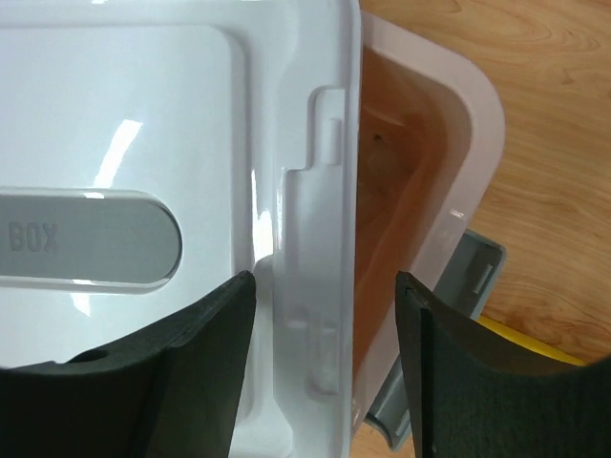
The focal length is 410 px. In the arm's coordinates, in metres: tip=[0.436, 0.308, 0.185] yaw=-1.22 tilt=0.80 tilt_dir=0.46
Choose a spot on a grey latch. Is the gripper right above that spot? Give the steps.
Grey latch: pixel (474, 267)
Going straight down, the gripper lands at: (324, 280)
Offset right in the picture ≈ 0.059 m
Offset up in the picture ≈ 0.001 m
Picture right, in the arm's axes = (cos(yaw), sin(yaw)) = (cos(-1.22), sin(-1.22)) = (0.344, -0.939)
Picture up, in the arm's axes = (-sin(yaw), cos(yaw)) = (0.939, 0.344)
Move = offset right · picture right + offset up · picture up = 0.059 · (0.344, -0.939) + 0.001 · (0.939, 0.344) = (0.021, -0.055) m
New position = tip + move = (0.436, 0.308) + (0.021, -0.055) = (0.457, 0.253) m
Length of the move = √(0.021² + (-0.055)²) = 0.059 m
Lined up (within 0.02 m)? 0.059 ≥ 0.02, so no
